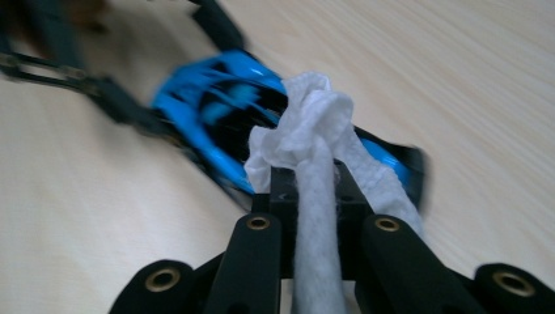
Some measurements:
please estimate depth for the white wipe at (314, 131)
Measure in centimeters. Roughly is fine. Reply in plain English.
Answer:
Depth: 10 cm.
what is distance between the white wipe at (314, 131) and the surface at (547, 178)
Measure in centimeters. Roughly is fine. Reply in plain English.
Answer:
roughly 15 cm
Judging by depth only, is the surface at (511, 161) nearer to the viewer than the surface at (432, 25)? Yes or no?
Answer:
yes
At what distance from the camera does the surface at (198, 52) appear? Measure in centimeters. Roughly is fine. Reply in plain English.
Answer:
The depth is 20 cm.
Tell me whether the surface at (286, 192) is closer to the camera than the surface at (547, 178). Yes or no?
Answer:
yes
